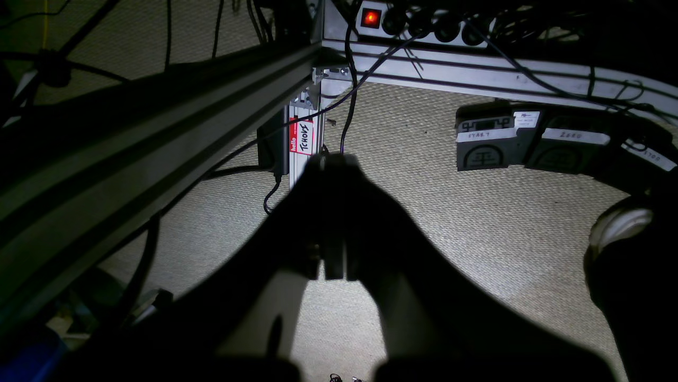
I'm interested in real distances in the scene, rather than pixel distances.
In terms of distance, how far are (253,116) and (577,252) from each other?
75.9 centimetres

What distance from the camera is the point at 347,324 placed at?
1.01 m

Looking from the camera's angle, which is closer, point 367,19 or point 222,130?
point 222,130

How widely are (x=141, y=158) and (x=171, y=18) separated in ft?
2.31

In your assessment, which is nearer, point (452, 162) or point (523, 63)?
point (523, 63)

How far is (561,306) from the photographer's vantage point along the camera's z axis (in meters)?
0.75

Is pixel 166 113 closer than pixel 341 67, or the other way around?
pixel 166 113

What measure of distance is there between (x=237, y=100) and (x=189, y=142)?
7.3 cm

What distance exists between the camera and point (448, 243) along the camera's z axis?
72.7 cm

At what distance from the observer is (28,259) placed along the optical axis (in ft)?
0.40

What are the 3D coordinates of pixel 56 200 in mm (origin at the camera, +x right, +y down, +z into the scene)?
(-128, 4, 130)

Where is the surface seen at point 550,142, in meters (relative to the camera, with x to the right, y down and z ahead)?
(0.374, -0.086, 0.510)

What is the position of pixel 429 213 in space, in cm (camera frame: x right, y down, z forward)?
(21.6, 5.1, 69.6)

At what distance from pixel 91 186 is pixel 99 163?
15 mm

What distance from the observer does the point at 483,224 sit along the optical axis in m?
0.68

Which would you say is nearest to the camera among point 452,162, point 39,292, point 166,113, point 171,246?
point 39,292

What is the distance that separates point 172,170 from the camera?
0.670ft

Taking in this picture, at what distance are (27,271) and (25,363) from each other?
0.127 ft

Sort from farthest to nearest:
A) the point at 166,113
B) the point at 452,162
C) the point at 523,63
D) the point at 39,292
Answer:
the point at 452,162, the point at 523,63, the point at 166,113, the point at 39,292

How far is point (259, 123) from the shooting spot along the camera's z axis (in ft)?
1.06

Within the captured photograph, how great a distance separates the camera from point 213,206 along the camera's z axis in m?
0.85

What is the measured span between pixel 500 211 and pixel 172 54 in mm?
882

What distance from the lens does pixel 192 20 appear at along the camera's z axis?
681 mm
